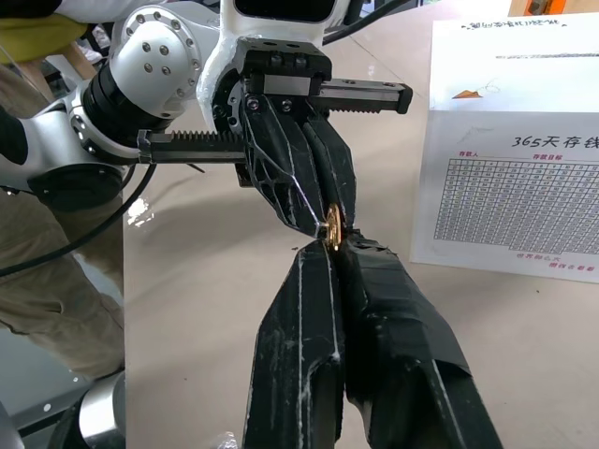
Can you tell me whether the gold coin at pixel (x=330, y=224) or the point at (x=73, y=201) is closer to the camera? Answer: The gold coin at pixel (x=330, y=224) is nearer the lens.
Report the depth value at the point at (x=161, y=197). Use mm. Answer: It's 399 mm away.
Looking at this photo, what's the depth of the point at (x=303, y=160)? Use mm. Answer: The depth is 121 mm.
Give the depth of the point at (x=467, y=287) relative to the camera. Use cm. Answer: It's about 28 cm away.
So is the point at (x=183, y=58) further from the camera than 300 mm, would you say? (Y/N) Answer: N
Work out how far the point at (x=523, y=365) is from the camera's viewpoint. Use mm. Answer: 239 mm.
